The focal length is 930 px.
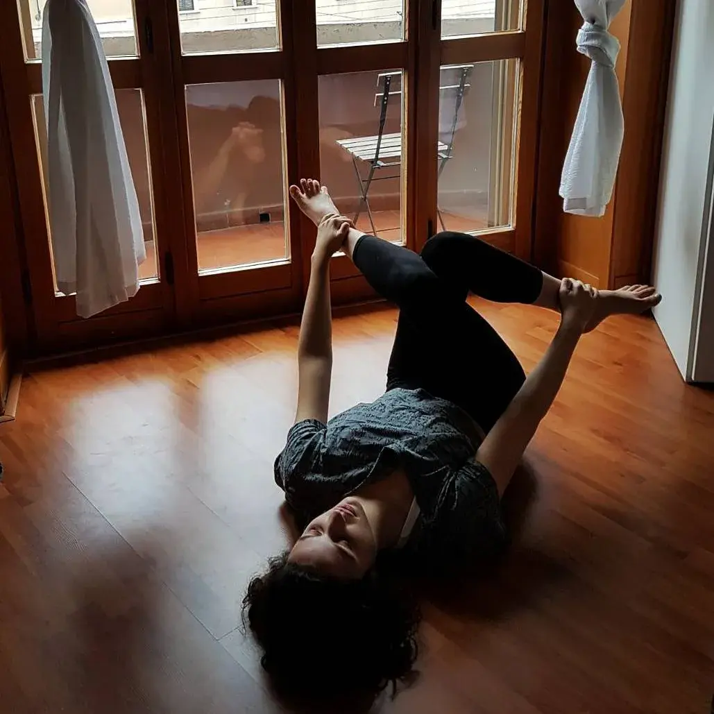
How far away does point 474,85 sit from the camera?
3574 mm

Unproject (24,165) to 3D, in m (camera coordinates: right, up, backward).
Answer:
(-1.04, 0.60, -2.93)

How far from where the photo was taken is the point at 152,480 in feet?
7.85

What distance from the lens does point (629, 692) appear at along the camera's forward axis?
5.47 ft

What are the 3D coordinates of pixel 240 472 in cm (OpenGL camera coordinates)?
(-30, -30, -243)

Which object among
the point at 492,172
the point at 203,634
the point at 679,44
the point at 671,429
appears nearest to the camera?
the point at 203,634

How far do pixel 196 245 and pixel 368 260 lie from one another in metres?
1.24

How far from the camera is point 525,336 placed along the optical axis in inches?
129

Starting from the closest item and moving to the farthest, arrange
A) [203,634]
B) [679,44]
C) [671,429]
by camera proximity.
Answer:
[203,634]
[671,429]
[679,44]

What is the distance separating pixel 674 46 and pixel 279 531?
7.09 ft

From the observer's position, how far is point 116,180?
2773mm

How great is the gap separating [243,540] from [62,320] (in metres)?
1.38

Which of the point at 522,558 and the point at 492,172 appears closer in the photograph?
the point at 522,558

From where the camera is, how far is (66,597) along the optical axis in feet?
6.39

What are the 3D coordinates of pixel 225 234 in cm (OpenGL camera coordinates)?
(-48, 45, -342)

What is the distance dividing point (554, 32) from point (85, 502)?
245cm

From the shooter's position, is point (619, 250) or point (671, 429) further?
point (619, 250)

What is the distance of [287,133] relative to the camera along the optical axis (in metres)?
3.30

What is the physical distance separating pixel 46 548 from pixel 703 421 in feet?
5.90

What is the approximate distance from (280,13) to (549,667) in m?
2.31

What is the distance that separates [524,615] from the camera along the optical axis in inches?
73.8

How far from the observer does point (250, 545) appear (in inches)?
83.4

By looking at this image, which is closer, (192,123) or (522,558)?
(522,558)
